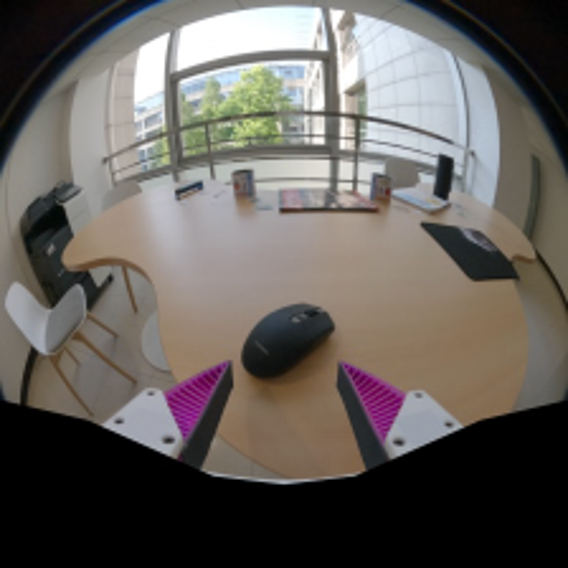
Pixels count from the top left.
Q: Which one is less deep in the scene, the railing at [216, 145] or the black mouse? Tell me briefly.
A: Looks like the black mouse.
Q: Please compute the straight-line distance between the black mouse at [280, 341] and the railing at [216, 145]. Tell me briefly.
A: Roughly 205.6 cm.
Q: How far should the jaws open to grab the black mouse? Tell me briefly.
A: I'd say 5.5 cm.
